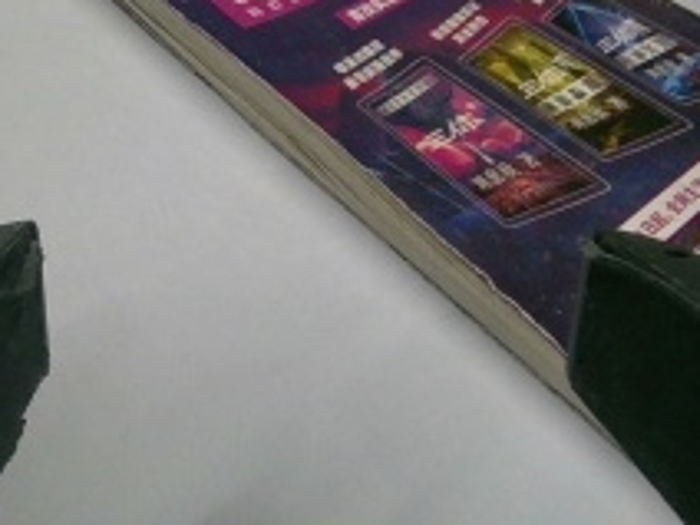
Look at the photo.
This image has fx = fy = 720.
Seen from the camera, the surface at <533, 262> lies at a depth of 18.6 centimetres.
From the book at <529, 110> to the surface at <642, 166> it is 3.6 centimetres.
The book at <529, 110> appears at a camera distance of 23.0 centimetres.
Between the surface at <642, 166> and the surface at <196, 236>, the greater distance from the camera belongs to the surface at <642, 166>.
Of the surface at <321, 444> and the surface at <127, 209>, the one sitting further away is the surface at <127, 209>.
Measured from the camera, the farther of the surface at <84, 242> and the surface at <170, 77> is the surface at <170, 77>.
